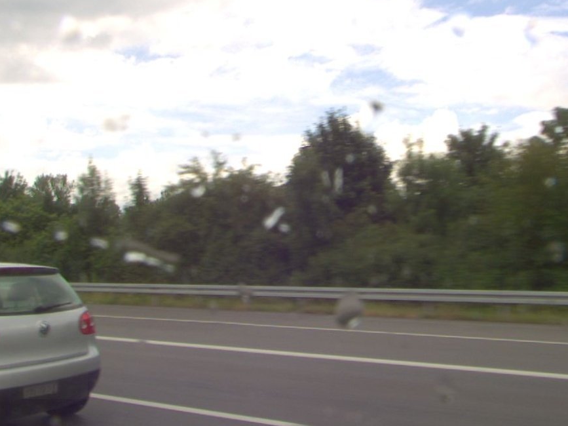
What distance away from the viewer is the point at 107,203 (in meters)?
39.2

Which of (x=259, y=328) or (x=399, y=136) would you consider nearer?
(x=259, y=328)

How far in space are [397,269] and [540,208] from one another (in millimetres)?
5971

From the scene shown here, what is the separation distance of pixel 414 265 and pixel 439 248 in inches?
54.8

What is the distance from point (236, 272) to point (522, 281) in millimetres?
13317

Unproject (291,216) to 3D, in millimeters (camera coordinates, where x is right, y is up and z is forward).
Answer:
(369, -216, 34455)

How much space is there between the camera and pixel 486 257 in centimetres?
2596

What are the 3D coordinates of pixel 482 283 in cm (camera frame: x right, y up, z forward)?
(777, -266, 2523)

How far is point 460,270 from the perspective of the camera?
26185 millimetres

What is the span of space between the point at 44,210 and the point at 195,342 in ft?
139

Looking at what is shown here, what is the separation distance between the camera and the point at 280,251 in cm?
3186

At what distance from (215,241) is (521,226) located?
14754 millimetres

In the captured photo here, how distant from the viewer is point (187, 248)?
33.2 m

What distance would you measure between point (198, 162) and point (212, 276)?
28.0 feet

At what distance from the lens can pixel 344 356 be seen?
10.1 m

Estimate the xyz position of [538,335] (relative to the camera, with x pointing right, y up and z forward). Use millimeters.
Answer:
(5274, -2439, 13336)

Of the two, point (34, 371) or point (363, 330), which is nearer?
point (34, 371)

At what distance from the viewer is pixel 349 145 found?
41.4 m

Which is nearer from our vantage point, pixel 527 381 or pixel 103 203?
pixel 527 381

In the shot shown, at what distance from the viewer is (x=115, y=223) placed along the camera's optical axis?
131 feet

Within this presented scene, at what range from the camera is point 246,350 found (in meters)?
10.7

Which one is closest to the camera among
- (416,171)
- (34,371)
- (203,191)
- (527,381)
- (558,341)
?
(34,371)

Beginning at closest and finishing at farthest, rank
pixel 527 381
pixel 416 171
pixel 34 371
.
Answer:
pixel 34 371
pixel 527 381
pixel 416 171
